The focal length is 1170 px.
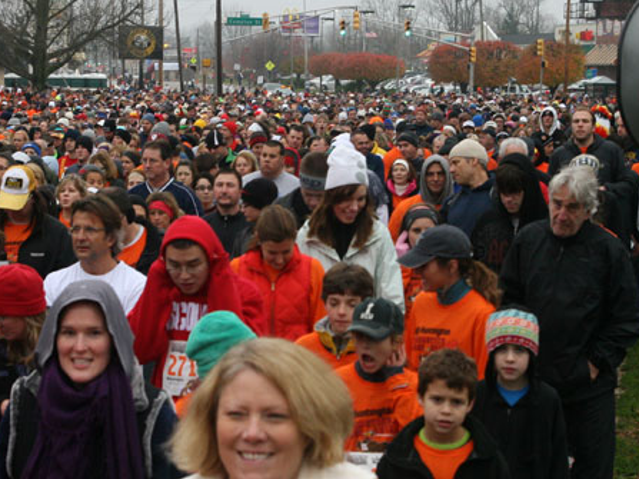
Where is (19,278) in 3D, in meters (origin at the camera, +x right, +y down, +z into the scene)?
(-1.33, 0.17, 5.13)

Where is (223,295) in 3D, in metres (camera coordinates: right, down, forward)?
(-0.45, 0.26, 5.50)

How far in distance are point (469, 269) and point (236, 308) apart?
135cm

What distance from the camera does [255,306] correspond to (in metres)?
6.29

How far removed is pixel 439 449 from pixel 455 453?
0.06m

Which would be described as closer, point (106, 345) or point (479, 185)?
point (106, 345)

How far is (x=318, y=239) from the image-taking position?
7.37 meters

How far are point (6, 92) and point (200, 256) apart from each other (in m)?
52.5

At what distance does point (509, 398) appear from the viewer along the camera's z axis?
16.8 feet

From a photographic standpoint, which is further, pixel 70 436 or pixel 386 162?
pixel 386 162

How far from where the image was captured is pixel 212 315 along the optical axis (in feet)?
14.9

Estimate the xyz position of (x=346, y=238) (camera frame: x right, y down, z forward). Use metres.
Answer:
(0.17, -0.01, 7.32)

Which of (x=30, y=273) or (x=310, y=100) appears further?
(x=310, y=100)

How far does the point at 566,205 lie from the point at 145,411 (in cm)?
305

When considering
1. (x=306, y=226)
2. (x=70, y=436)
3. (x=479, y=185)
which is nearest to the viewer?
(x=70, y=436)

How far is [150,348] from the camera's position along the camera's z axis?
217 inches

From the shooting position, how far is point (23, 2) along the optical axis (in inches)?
2090

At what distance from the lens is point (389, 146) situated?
15.8 m

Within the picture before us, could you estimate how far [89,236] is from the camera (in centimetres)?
644

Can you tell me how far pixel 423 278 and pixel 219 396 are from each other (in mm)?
3411

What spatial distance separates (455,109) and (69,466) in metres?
26.1

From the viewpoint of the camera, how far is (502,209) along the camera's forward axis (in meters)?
7.84

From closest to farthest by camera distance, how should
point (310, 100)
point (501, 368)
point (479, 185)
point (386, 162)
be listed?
point (501, 368) → point (479, 185) → point (386, 162) → point (310, 100)
